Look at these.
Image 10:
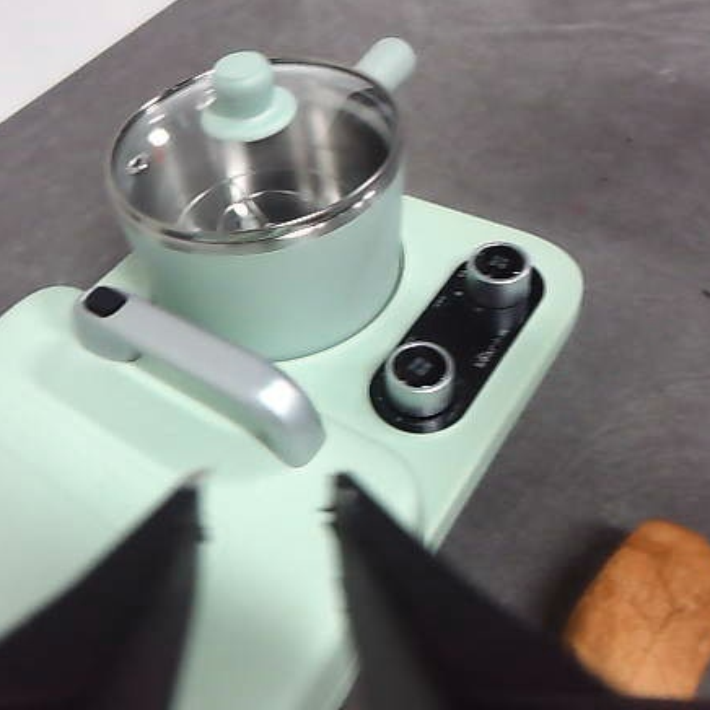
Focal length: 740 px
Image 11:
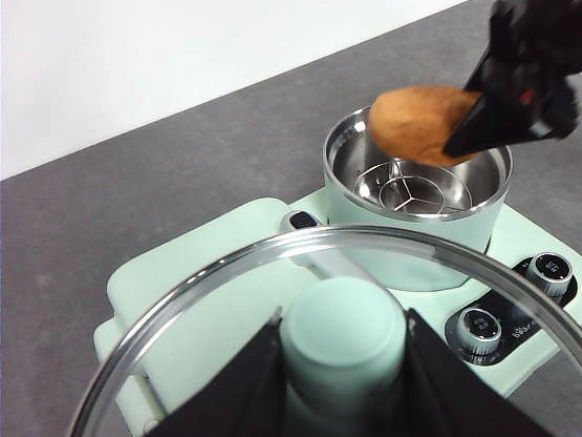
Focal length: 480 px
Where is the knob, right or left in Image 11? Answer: right
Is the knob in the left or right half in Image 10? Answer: left
